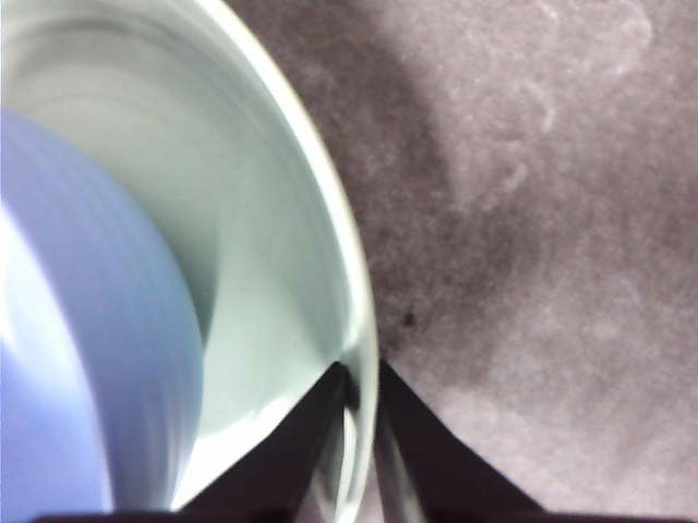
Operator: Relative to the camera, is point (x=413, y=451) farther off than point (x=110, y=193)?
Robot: No
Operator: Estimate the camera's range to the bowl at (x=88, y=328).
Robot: 3.8 inches
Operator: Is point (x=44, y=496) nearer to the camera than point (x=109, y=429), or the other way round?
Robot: Point (x=109, y=429)
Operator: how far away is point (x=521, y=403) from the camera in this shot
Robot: 4.6 inches
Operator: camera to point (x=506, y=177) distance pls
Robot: 4.2 inches
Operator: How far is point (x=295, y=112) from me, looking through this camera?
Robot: 3.8 inches
